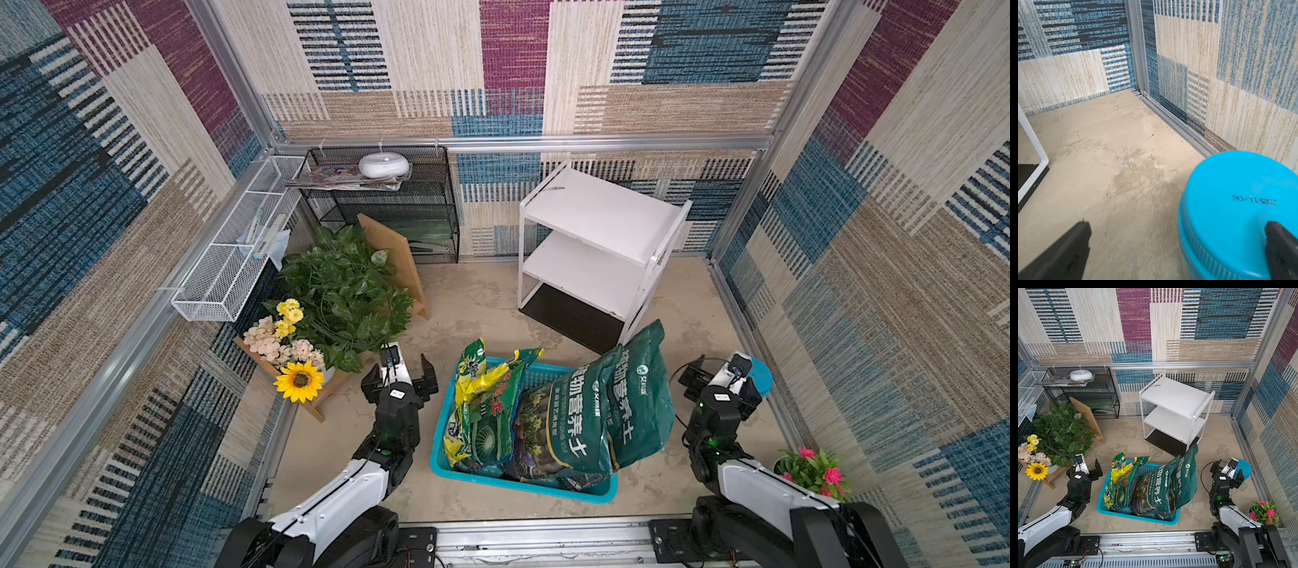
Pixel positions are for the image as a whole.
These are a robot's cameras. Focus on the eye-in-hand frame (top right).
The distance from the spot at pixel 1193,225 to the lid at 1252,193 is 4.6 cm.
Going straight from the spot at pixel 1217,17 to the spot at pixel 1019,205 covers 38.3 cm.
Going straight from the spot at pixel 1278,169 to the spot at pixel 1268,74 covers 16.0 cm.
